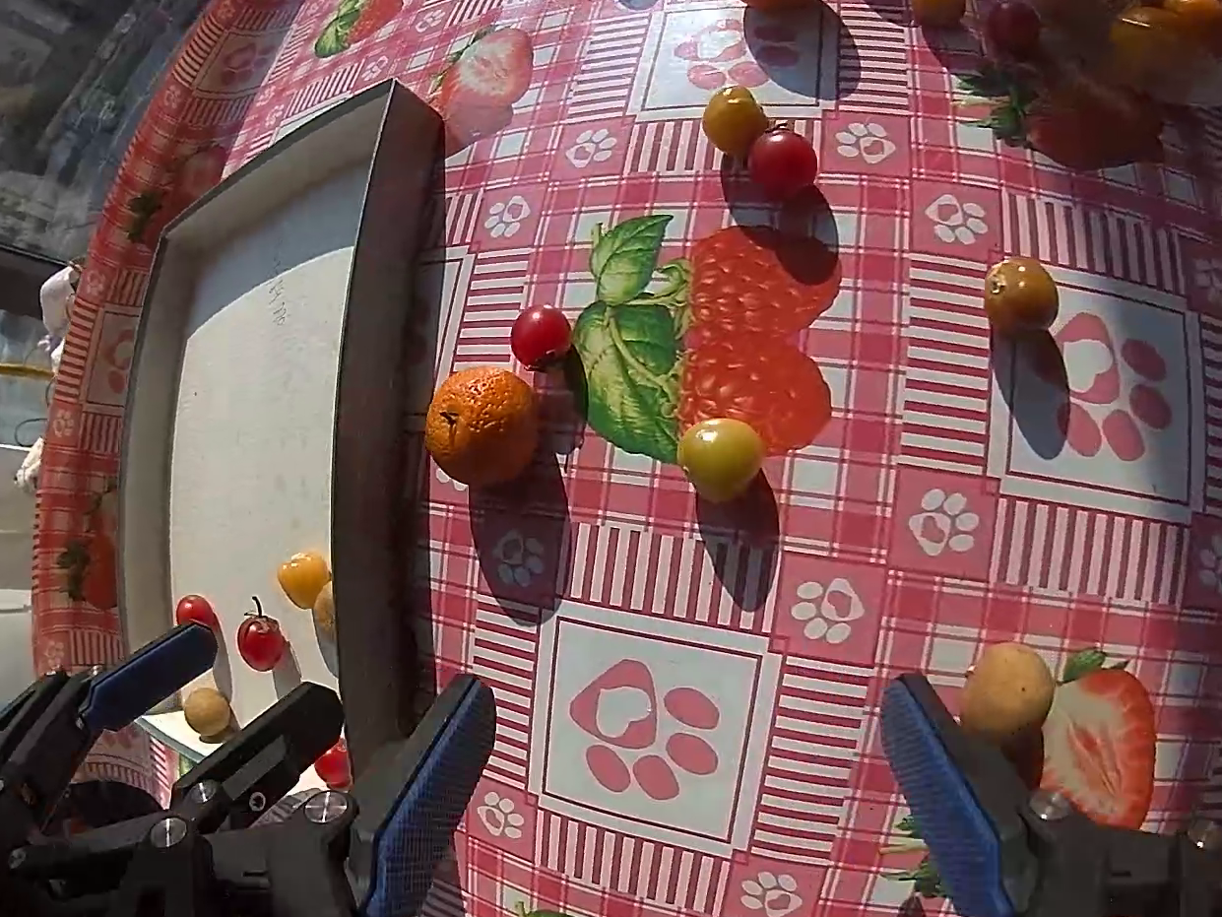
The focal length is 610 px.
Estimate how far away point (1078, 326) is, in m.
0.145
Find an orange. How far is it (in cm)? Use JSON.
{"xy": [484, 410], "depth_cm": 16.2}
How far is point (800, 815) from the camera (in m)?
0.163
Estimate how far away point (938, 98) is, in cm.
15.6
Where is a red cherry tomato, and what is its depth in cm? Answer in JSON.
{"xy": [780, 157], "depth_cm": 15.3}
